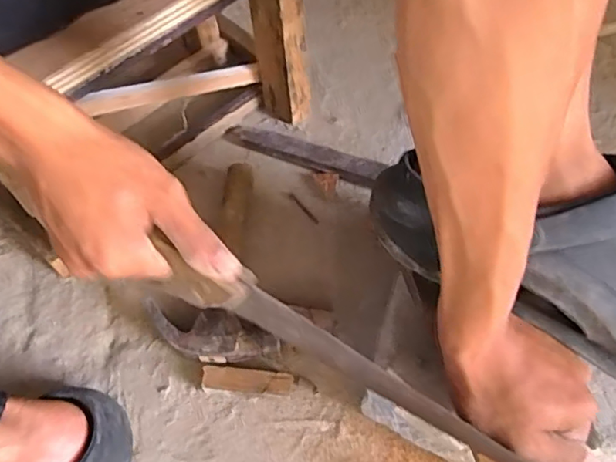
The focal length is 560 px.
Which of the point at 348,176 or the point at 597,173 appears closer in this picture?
the point at 597,173

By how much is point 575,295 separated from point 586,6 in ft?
0.591

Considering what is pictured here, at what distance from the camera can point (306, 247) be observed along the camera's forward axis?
0.576 meters

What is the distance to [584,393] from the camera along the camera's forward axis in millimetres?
327

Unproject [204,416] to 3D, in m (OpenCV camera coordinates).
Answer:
(-0.090, 0.164, 0.481)

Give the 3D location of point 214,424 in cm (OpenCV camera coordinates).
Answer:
(-8.1, 16.9, 47.6)

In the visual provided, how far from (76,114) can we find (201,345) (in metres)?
0.244

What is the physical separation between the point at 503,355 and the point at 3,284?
0.502 m

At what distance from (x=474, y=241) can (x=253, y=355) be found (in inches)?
10.51

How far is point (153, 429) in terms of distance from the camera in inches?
18.84

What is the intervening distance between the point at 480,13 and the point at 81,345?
1.540ft

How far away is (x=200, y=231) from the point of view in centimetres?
32.3

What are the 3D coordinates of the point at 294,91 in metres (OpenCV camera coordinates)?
(-0.015, -0.153, 0.627)

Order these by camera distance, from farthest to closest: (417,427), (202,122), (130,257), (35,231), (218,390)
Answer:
(202,122)
(35,231)
(218,390)
(417,427)
(130,257)

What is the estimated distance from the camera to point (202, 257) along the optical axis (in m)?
0.320

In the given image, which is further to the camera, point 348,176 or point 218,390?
point 348,176

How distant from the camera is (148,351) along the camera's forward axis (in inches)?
20.56

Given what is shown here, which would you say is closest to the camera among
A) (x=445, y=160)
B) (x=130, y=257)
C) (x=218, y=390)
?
(x=445, y=160)

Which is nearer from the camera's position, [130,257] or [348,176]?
[130,257]

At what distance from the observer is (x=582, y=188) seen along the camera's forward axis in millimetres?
330

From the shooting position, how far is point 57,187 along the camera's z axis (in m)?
0.306

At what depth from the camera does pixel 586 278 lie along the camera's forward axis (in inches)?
12.83

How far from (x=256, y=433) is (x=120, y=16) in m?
0.357
